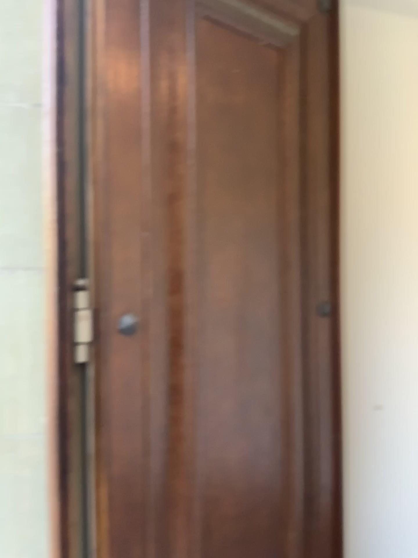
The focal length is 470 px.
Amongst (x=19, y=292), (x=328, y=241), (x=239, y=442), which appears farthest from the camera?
(x=328, y=241)

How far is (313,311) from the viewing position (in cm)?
198

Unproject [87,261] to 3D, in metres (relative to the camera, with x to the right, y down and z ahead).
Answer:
(-0.34, -0.03, 1.34)

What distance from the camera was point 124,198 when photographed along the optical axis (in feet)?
4.56

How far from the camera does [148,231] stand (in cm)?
145

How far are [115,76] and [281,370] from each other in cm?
118

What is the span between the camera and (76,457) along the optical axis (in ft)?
4.55

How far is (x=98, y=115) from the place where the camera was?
1.34 m

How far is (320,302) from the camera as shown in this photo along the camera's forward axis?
1.99 metres

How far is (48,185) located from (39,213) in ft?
0.50

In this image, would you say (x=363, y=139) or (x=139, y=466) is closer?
(x=139, y=466)

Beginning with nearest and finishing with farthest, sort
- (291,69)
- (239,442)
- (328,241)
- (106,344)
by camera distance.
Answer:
1. (106,344)
2. (239,442)
3. (291,69)
4. (328,241)

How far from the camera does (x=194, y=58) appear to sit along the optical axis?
5.08ft

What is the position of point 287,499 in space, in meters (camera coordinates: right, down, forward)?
(0.31, 0.88, 1.85)

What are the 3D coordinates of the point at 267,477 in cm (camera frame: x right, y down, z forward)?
(22, 77, 178)

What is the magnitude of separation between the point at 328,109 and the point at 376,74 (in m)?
0.54

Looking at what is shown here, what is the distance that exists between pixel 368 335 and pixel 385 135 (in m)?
1.01

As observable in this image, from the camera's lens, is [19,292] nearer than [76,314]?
No

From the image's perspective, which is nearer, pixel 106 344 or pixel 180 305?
pixel 106 344

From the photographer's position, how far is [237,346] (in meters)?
1.68

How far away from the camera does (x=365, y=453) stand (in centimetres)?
234

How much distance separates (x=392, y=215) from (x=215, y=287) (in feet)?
4.05

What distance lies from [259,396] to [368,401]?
86 centimetres
